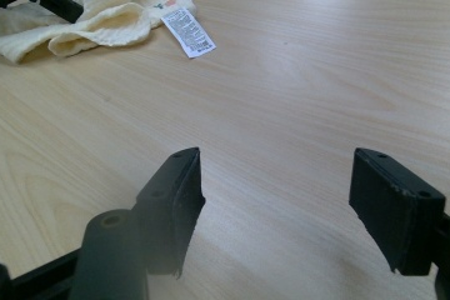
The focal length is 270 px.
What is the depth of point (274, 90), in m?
0.202
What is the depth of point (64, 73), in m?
0.272
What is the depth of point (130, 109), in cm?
21.6
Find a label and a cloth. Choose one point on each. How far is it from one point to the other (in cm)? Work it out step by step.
Label: pixel (188, 31), depth ≈ 27.3 cm
Cloth: pixel (81, 24), depth ≈ 29.9 cm
Difference in the image plane ≈ 12.6 cm
Depth difference = 29.9 - 27.3 = 2.6 cm
Straight-line distance = √(difference in the image plane² + depth difference²) = √(12.6² + 2.6²) = 12.9 cm
